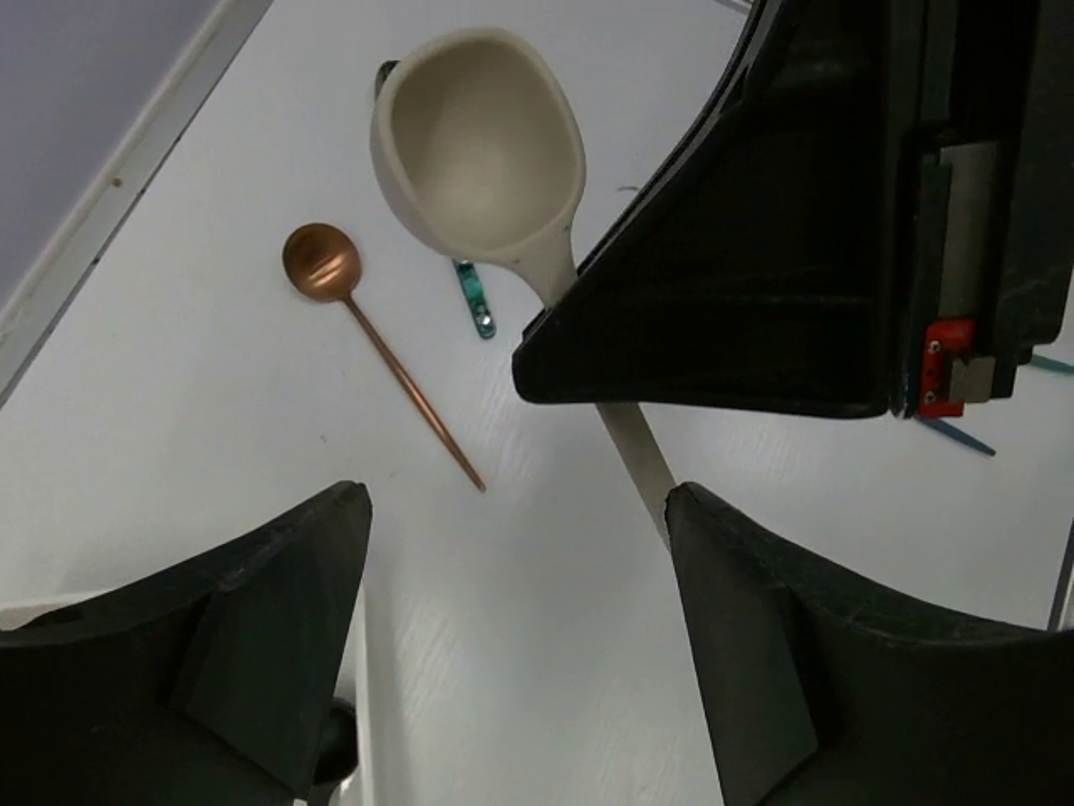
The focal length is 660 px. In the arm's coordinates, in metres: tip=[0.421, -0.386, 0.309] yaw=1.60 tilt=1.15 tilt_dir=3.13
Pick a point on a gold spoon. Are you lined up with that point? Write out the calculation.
Gold spoon: at (323, 261)
Going straight down, the gripper lands at: (496, 550)
Error right in the picture ≈ -0.119 m
Error up in the picture ≈ 0.188 m
Picture right, in the arm's axes = (cos(yaw), sin(yaw)) = (cos(1.60), sin(1.60)) = (-0.029, 1.000)
Picture up, in the arm's axes = (-sin(yaw), cos(yaw)) = (-1.000, -0.029)
Move = error right × picture right + error up × picture up = -0.119 × (-0.029, 1.000) + 0.188 × (-1.000, -0.029) = (-0.185, -0.124) m
Goal = tip + move = (0.421, -0.386) + (-0.185, -0.124) = (0.236, -0.510) m
Distance to move = √((-0.185)² + (-0.124)²) = 0.223 m
Lined up (within 0.02 m)? 0.223 ≥ 0.02, so no
